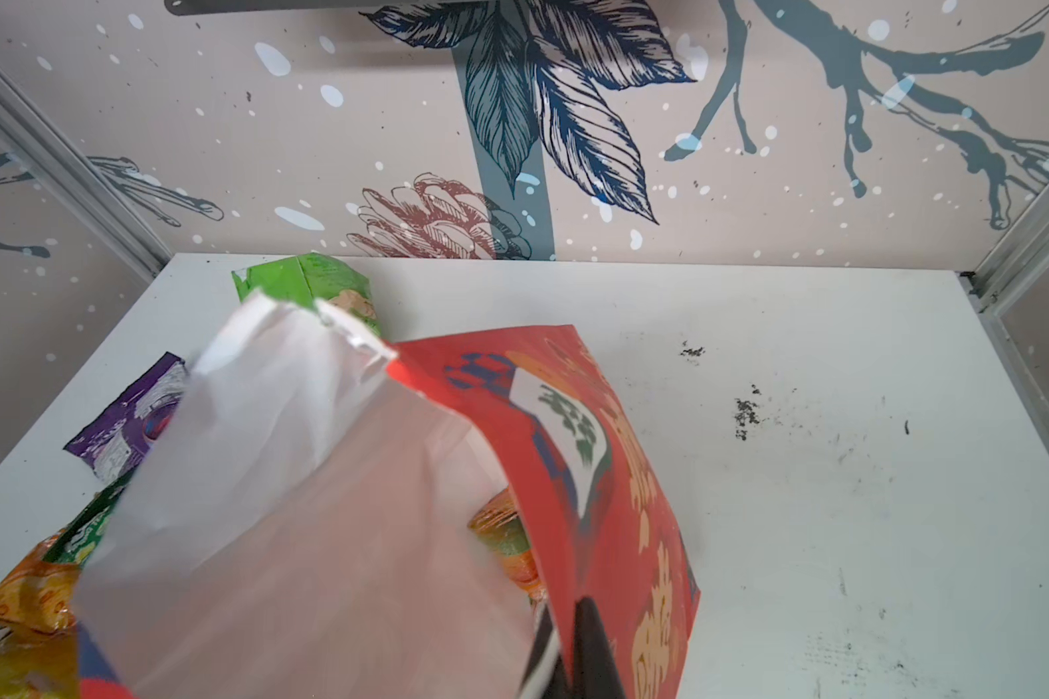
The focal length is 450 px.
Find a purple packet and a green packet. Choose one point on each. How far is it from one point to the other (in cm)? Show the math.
Purple packet: at (114, 441), depth ≈ 46.9 cm
Green packet: at (304, 278), depth ≈ 50.3 cm
Gap across the image ≈ 24.5 cm
Depth gap = 50.3 − 46.9 = 3.4 cm
Total distance = √(gap across the image² + depth gap²) = √(24.5² + 3.4²) = 24.7 cm
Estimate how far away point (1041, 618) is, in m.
0.36
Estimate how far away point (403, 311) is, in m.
0.59
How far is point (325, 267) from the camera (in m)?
0.53
